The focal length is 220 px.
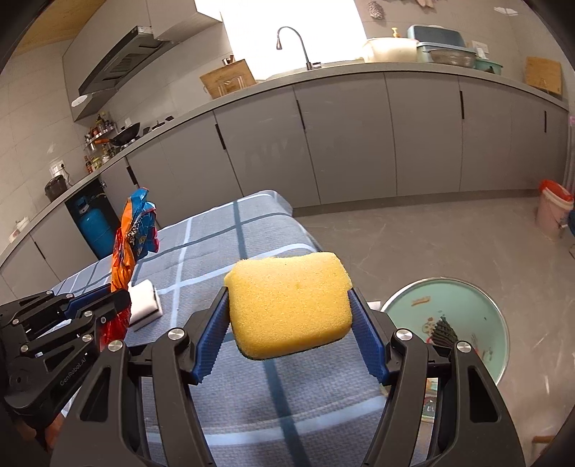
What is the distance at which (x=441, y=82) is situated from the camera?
654 mm

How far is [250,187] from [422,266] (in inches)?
37.64

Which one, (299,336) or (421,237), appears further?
(421,237)

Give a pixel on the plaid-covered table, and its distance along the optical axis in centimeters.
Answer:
(259, 406), 13.3 centimeters

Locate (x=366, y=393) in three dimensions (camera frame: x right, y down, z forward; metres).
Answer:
(0.057, 0.114, 0.123)

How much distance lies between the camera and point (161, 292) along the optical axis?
0.276 metres

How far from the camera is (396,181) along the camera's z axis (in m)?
1.030

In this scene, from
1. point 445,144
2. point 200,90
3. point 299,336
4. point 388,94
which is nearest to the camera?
point 299,336

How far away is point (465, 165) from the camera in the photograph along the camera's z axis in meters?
0.865

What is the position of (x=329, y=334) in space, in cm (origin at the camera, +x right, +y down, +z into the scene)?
(2.0, 4.7, 9.8)

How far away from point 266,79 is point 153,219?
1.552m

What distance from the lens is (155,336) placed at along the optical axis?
0.213m

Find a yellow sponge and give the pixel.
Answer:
[289, 305]

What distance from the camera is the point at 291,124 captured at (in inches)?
37.72

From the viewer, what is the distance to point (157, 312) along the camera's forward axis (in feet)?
0.772

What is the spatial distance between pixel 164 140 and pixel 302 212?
0.950 m

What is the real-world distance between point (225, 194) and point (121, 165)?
893 mm

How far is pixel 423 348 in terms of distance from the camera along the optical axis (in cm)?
6.2

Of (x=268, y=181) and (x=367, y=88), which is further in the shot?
(x=268, y=181)
